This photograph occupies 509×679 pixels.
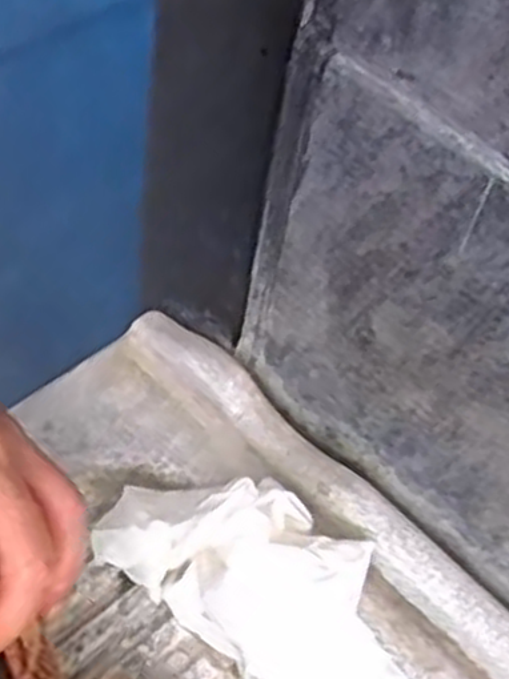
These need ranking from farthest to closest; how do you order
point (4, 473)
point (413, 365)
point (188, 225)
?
point (188, 225) → point (413, 365) → point (4, 473)

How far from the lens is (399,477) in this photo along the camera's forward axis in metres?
0.394

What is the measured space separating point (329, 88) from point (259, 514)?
0.502 ft

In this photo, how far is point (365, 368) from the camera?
375mm

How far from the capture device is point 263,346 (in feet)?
1.384

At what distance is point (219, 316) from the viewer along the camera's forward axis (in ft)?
1.389

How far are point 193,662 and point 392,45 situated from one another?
241 millimetres

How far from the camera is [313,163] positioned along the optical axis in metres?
0.333

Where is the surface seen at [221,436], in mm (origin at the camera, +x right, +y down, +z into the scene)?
(-14, 41, 419)

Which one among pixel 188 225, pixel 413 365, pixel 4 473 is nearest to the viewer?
pixel 4 473

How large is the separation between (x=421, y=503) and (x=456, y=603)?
0.041 meters

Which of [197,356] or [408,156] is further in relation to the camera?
[197,356]

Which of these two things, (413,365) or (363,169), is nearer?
(363,169)

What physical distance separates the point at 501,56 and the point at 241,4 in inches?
4.34

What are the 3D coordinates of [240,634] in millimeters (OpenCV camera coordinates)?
(-5, 110, 370)

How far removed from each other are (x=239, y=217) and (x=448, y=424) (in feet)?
0.357

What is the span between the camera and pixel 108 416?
0.414m

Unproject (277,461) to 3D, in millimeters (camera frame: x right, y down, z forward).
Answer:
(9, 50, 407)

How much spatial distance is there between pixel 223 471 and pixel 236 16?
0.180 metres

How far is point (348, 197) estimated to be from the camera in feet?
1.085

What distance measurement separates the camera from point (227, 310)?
0.416m

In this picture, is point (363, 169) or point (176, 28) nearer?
point (363, 169)

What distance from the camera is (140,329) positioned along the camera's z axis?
1.446ft
